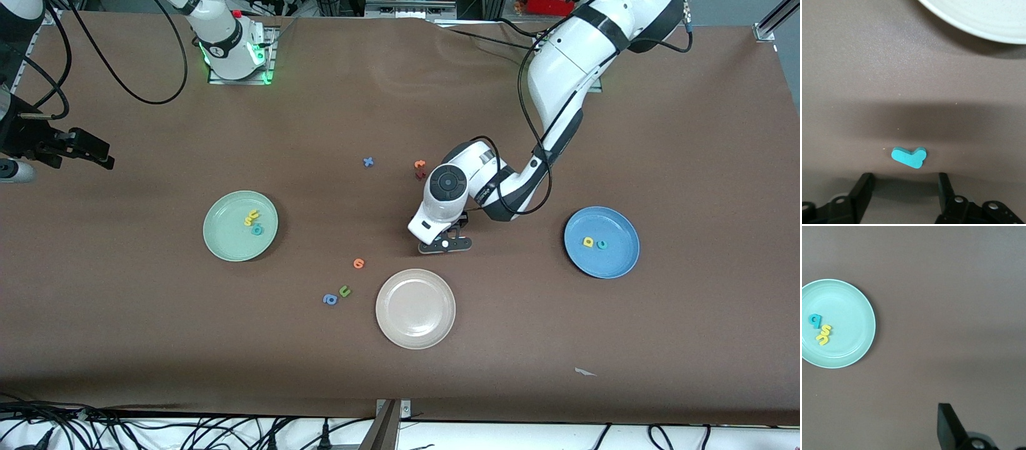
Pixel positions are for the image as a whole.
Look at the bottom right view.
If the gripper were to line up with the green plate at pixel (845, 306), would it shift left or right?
Left!
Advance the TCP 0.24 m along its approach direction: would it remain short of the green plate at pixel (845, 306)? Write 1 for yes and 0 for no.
1
